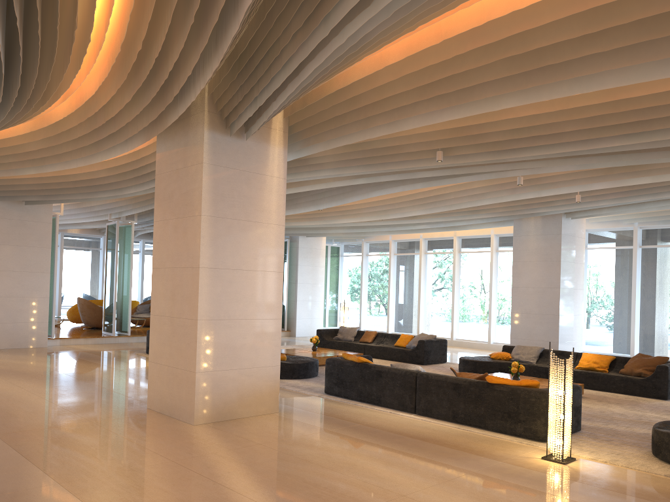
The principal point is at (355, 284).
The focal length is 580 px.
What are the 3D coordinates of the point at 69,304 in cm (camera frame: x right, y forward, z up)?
(-1093, 2221, -78)

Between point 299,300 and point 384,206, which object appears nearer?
point 384,206

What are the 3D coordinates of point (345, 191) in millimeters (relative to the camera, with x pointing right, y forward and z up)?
(-203, 11823, 1903)

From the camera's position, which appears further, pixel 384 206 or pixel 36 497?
pixel 384 206

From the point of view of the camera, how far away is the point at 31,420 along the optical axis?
22.5 ft

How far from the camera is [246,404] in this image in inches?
291

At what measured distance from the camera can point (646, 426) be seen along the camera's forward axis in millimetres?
7542

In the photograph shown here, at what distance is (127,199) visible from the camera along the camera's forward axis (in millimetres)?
14662

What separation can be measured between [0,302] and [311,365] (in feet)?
27.4

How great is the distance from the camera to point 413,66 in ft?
18.7

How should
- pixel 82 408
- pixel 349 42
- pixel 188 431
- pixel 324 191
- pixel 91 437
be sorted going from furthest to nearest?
pixel 324 191 > pixel 82 408 > pixel 188 431 > pixel 91 437 > pixel 349 42

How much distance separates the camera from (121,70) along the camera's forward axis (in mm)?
6367

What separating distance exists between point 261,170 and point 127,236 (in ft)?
34.5

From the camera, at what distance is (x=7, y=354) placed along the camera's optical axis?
12.9 meters

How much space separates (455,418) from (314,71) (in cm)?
448

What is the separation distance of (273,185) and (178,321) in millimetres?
2124

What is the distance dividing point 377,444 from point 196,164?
12.9 feet

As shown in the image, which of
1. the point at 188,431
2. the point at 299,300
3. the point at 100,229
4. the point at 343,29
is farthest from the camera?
the point at 100,229

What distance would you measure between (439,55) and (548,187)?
5.59 m

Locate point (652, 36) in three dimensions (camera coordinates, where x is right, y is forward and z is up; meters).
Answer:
(2.29, 4.47, 1.91)

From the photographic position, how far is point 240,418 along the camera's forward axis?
7.32 m

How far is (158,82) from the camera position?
603cm
